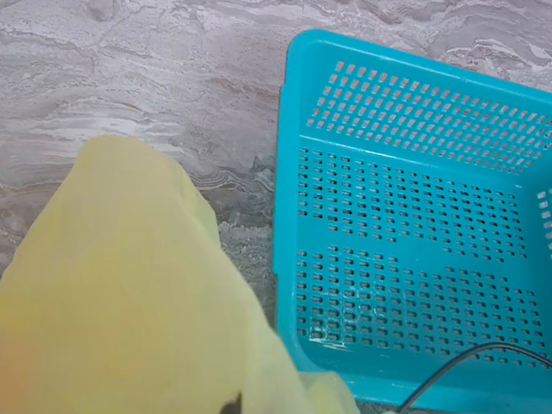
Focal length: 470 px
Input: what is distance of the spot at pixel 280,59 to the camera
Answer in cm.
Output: Roughly 49.9 centimetres.
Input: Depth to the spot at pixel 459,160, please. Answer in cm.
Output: It's roughly 51.1 centimetres from the lens.
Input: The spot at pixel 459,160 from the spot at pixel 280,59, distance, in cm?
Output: Roughly 21.6 centimetres.
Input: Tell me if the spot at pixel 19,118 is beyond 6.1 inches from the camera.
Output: Yep
